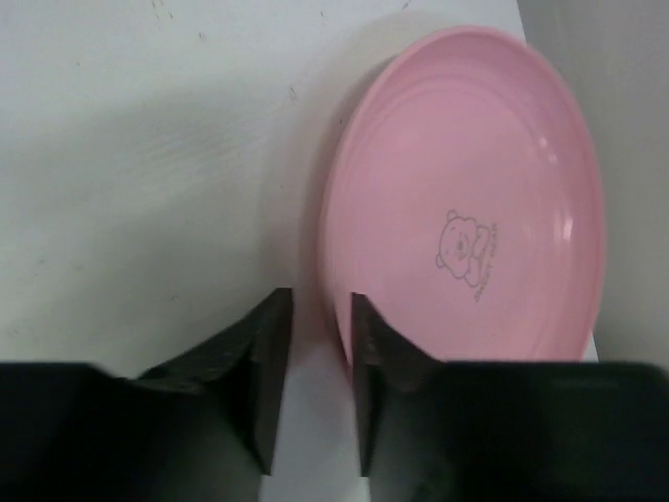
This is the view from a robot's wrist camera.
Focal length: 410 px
Query: Given pixel [327, 338] and pixel [645, 62], return the one closer to the camera.
Options: pixel [327, 338] | pixel [645, 62]
Result: pixel [327, 338]
Query: Determine whether pixel [326, 101] is positioned at a distance of less than 0.09m from the camera.
Options: No | Yes
Result: No
Query: From where the camera stands, is pixel [405, 63] or pixel [25, 90] closer?
Options: pixel [25, 90] | pixel [405, 63]
Result: pixel [25, 90]
Query: What's the depth of pixel [570, 332] in this frame?
Options: 0.405m | 0.249m
Result: 0.249m
Query: Say the depth of pixel [346, 331].
Options: 0.088m | 0.164m
Result: 0.164m
